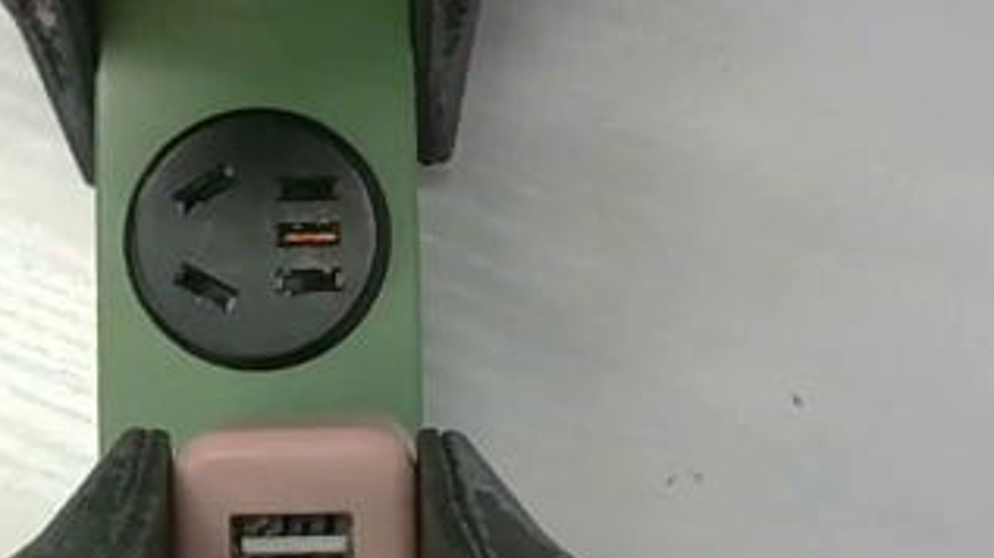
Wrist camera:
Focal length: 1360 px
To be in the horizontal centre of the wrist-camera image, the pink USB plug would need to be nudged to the right.
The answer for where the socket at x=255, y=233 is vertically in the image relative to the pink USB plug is up.
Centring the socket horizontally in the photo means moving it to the right.
